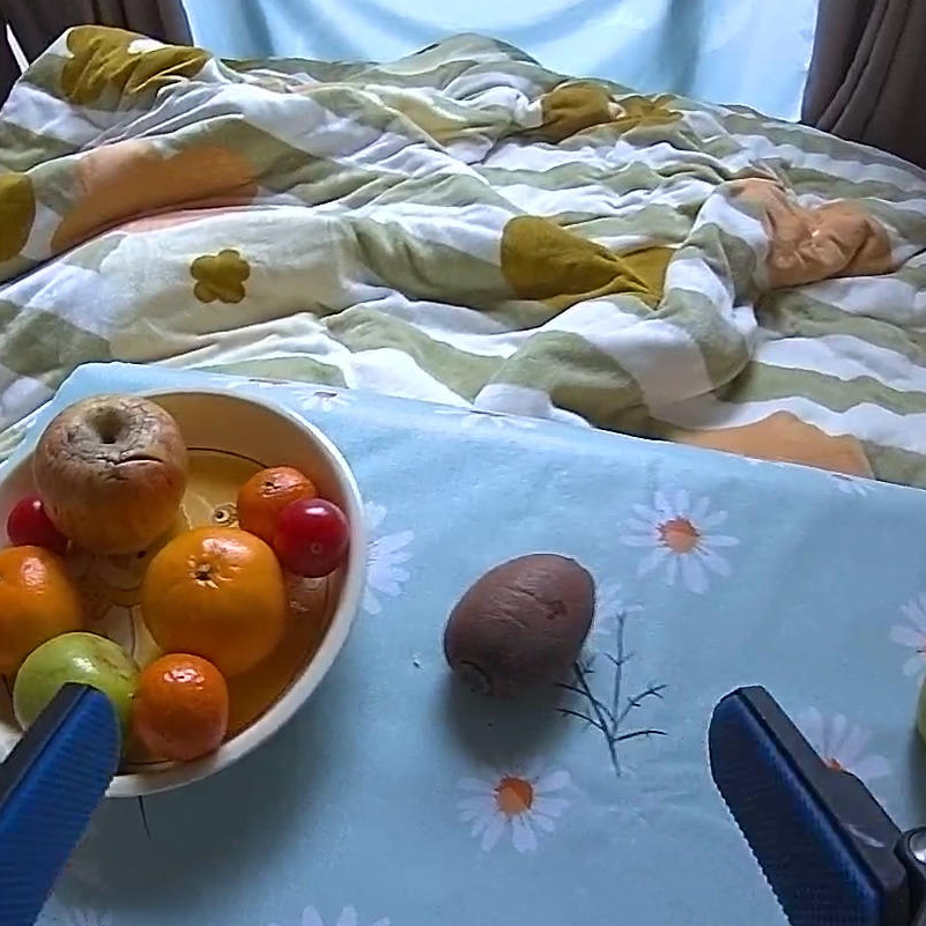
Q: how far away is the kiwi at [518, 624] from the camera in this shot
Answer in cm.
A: 24.8 cm
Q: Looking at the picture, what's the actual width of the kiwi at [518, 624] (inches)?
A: 1.9 in
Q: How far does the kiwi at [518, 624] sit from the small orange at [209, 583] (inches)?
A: 4.3 in
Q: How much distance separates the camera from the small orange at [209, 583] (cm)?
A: 24.3 cm
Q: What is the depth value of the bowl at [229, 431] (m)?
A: 0.334 m
